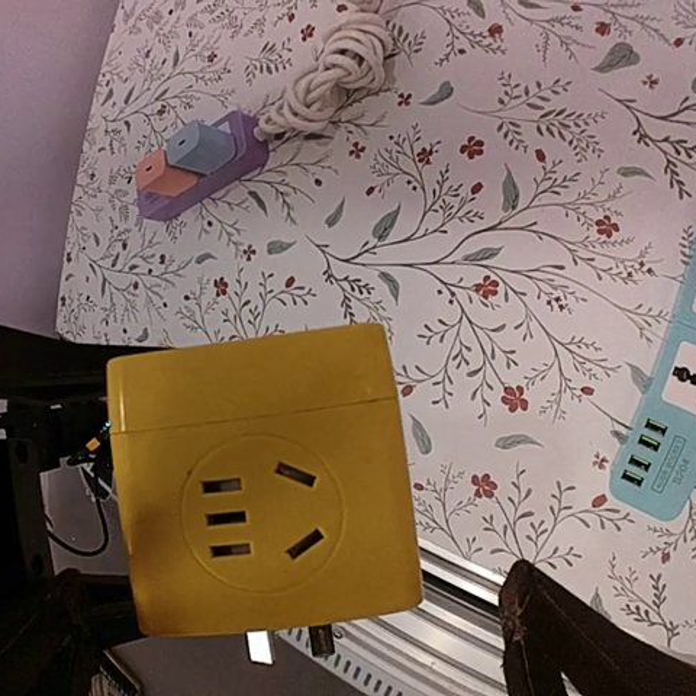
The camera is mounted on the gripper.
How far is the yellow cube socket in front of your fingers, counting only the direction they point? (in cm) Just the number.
1.2
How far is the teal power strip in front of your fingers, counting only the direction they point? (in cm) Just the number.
10.6
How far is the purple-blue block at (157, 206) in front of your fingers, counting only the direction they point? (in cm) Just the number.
41.9
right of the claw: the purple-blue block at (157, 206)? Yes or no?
No
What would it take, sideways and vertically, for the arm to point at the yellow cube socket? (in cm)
left by 0.7, then up by 3.1
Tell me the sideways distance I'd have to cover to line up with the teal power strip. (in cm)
right by 20.8
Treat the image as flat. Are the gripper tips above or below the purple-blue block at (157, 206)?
Below
